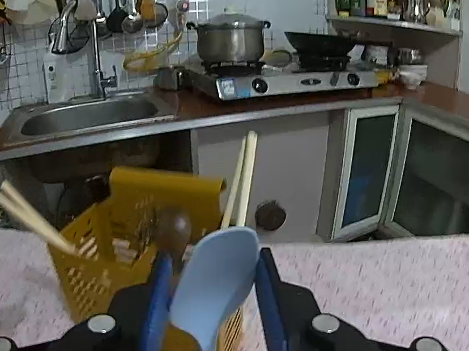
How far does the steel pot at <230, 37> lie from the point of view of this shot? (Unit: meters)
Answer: I'd say 1.128 m.
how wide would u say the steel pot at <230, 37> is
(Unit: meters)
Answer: Around 0.231 m, I'd say.
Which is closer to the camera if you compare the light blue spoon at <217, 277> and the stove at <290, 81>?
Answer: The light blue spoon is closest.
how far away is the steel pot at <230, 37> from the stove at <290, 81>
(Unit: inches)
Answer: Somewhere around 9.8 in.
